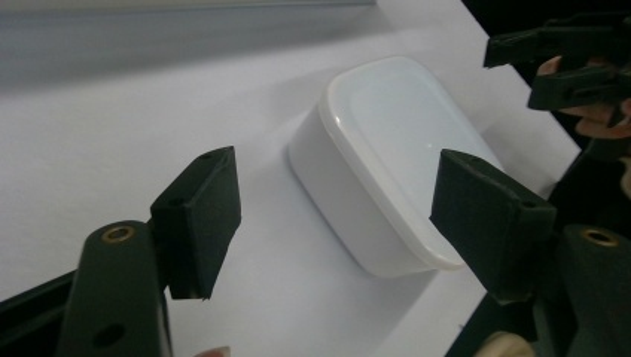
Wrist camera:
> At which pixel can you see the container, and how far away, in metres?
column 387, row 156, 0.170 metres
